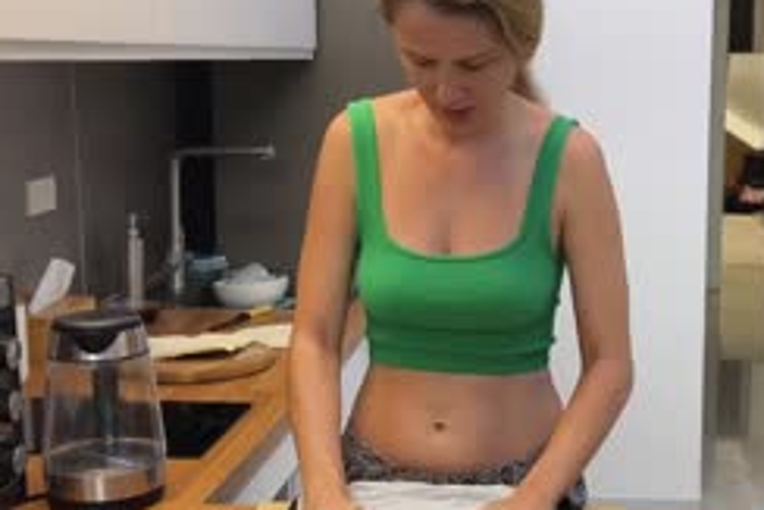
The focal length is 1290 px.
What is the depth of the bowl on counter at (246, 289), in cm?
299.0
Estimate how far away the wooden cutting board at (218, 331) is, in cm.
228.1
